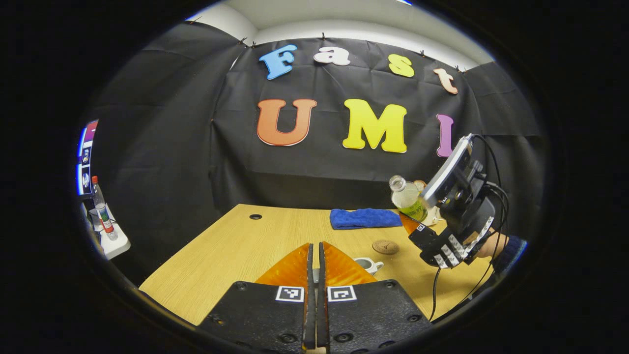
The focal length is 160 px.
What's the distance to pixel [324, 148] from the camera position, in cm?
73.2
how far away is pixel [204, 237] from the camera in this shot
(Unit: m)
0.370
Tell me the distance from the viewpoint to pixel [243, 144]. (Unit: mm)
727
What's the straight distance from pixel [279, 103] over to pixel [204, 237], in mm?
775
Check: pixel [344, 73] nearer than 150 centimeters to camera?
Yes.
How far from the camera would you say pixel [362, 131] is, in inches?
28.0
